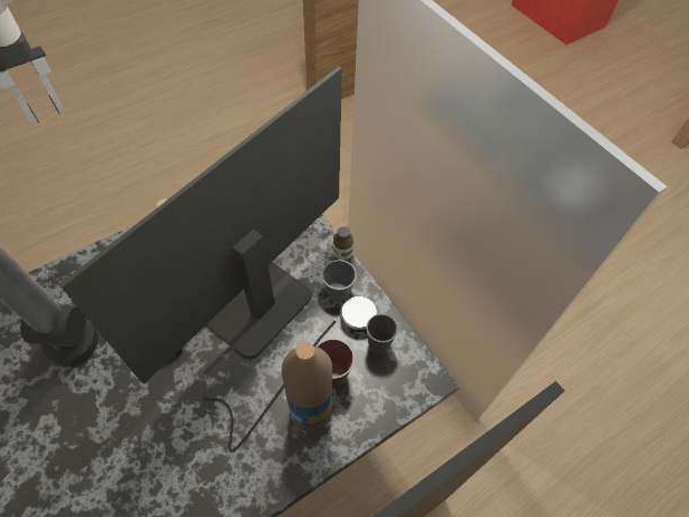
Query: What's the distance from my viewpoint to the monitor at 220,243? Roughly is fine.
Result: 95 cm.
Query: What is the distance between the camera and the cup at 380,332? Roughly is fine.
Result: Close to 119 cm.
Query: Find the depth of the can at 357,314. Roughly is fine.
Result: It's roughly 120 cm from the lens.
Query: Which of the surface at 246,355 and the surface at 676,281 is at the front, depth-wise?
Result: The surface at 246,355 is closer.
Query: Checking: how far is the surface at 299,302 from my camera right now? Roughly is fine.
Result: It's roughly 124 cm from the lens.
